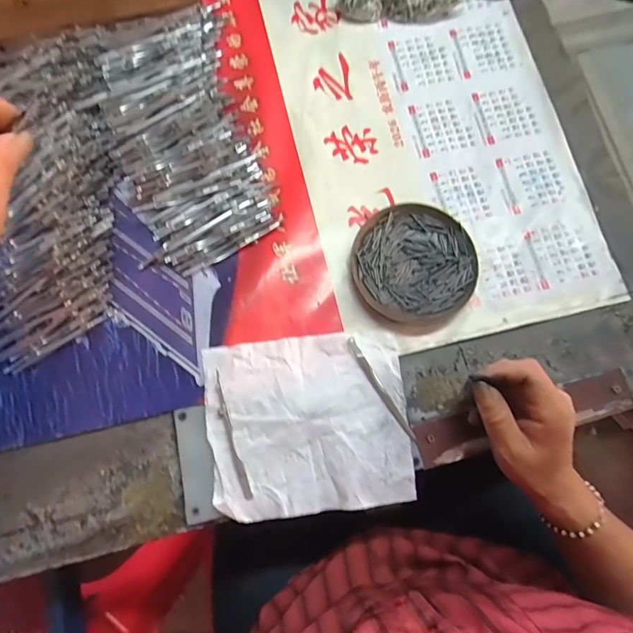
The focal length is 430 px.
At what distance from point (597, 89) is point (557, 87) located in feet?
0.163

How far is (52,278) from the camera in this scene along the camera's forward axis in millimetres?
386

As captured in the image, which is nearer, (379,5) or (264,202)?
(264,202)

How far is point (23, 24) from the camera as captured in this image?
1.438ft

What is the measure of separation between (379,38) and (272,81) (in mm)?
133

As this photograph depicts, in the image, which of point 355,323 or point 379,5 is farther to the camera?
point 379,5

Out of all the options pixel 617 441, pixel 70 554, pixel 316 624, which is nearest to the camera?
pixel 316 624

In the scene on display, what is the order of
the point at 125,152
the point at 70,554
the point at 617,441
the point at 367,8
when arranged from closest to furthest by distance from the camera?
the point at 70,554, the point at 125,152, the point at 367,8, the point at 617,441

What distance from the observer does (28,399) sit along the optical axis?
0.381 meters

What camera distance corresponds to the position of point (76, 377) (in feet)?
1.266

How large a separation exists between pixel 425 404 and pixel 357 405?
0.214 ft

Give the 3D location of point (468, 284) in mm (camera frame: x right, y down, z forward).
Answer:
(143, -29, 401)

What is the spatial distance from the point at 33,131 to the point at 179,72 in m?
0.153

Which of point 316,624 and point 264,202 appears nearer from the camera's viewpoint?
point 316,624

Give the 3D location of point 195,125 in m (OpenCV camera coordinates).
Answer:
(-0.117, -0.183, 0.410)

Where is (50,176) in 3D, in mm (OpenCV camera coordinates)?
(-250, -132, 400)

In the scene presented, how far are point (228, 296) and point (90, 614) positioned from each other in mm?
440

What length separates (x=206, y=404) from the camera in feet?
1.229

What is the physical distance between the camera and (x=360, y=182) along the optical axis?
1.441 feet

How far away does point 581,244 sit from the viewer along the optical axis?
423 mm

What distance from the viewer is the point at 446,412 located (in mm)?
385

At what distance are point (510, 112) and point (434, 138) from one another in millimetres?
94

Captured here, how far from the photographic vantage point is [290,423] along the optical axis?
0.368 metres
